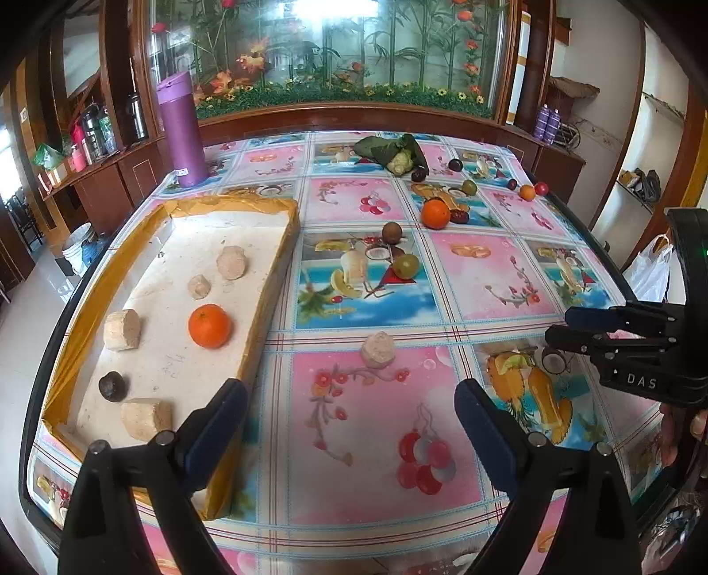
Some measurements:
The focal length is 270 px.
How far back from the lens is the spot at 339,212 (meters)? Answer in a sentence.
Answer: The camera sees the spot at 339,212 at a depth of 0.327 meters.
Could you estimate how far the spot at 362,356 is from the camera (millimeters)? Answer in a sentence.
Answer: The spot at 362,356 lies at roughly 202 millimeters from the camera.
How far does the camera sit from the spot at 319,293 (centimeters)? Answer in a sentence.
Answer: In camera coordinates, the spot at 319,293 has a depth of 24.3 centimeters.
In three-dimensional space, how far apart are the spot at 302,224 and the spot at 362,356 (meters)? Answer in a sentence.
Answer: The segment joining the spot at 302,224 and the spot at 362,356 has a length of 0.182 meters.
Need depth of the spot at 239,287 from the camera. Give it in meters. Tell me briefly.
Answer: The spot at 239,287 sits 0.242 meters from the camera.
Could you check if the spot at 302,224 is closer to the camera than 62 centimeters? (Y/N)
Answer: Y
